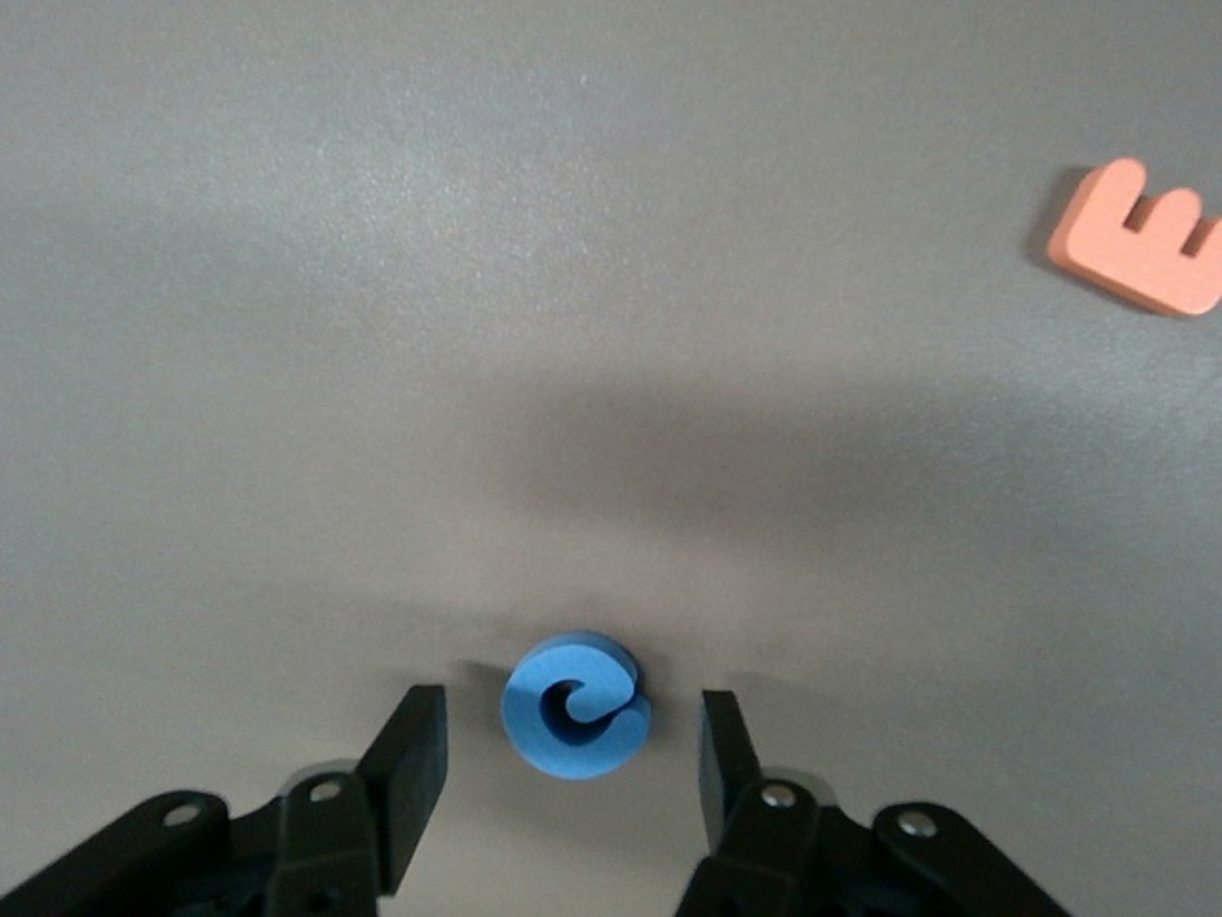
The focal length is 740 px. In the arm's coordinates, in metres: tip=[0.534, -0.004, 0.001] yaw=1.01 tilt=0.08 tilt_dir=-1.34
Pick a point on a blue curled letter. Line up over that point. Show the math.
Blue curled letter: at (571, 705)
Spot straight below the gripper: (570, 746)
Offset right in the picture ≈ 0.000 m
Offset up in the picture ≈ 0.009 m
Picture right, in the arm's axes = (cos(yaw), sin(yaw)) = (cos(1.01), sin(1.01)) = (0.532, 0.847)
Picture up, in the arm's axes = (-sin(yaw), cos(yaw)) = (-0.847, 0.532)
Move = offset right × picture right + offset up × picture up = 0.000 × (0.532, 0.847) + 0.009 × (-0.847, 0.532) = (-0.008, 0.005) m
New position = tip + move = (0.534, -0.004) + (-0.008, 0.005) = (0.526, 0.001) m
Length of the move = √((-0.008)² + 0.005²) = 0.009 m
Lined up before moving (within 0.02 m)? 0.009 < 0.02, so yes
